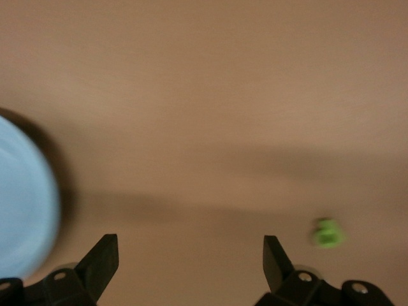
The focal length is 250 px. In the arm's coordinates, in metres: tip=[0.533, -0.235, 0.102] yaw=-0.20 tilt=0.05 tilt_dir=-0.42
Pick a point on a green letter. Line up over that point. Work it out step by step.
Green letter: pixel (329, 233)
Going straight down, the gripper lands at: (192, 202)
Offset right in the picture ≈ 0.154 m
Offset up in the picture ≈ -0.040 m
Picture right, in the arm's axes = (cos(yaw), sin(yaw)) = (cos(-0.20), sin(-0.20)) = (0.980, -0.199)
Picture up, in the arm's axes = (-sin(yaw), cos(yaw)) = (0.199, 0.980)
Move = offset right × picture right + offset up × picture up = 0.154 × (0.980, -0.199) + (-0.040) × (0.199, 0.980) = (0.143, -0.070) m
New position = tip + move = (0.533, -0.235) + (0.143, -0.070) = (0.676, -0.305) m
Distance to move = √(0.143² + (-0.070)²) = 0.159 m
Already lined up (within 0.02 m)? 0.159 ≥ 0.02, so no
